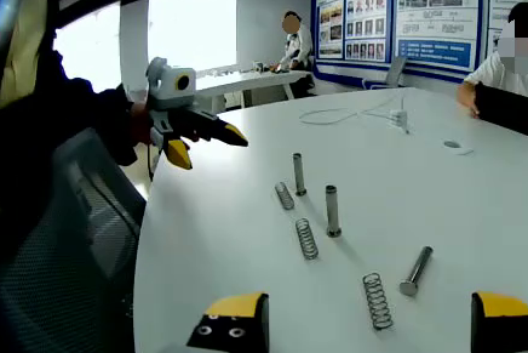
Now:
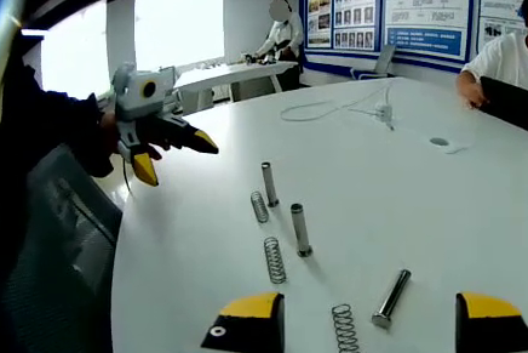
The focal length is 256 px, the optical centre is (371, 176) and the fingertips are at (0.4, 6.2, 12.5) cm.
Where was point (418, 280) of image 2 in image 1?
[438, 258]
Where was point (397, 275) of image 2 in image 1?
[421, 251]
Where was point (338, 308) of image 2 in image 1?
[369, 277]
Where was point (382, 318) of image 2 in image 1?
[409, 285]
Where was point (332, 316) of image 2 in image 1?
[363, 284]
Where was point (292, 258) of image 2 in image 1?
[322, 238]
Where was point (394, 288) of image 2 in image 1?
[419, 261]
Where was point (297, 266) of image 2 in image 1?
[327, 244]
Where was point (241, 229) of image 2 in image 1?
[265, 217]
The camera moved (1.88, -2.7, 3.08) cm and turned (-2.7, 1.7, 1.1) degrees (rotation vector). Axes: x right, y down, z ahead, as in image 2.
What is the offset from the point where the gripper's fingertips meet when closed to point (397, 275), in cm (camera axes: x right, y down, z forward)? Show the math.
In image 1: (421, 251)
Lens distortion: too large to triangulate
Estimated depth ~ 21.9 cm
Right of the camera ~ 2.4 cm
Down from the camera ~ 9.0 cm
From the fingertips = (right, down, depth) - fingertips = (2.4, 9.0, 21.9) - (0.4, 6.2, 12.5) = (2.0, 2.8, 9.4) cm
Is that point where the fingertips would close? no
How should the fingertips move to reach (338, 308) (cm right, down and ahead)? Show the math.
In image 1: (369, 277)
Lens distortion: too large to triangulate
Estimated depth ~ 19.4 cm
Right of the camera ~ -2.8 cm
Down from the camera ~ 11.2 cm
From the fingertips = (right, down, depth) - fingertips = (-2.8, 11.2, 19.4) - (0.4, 6.2, 12.5) = (-3.2, 5.0, 6.9) cm
Is that point where the fingertips would close? no
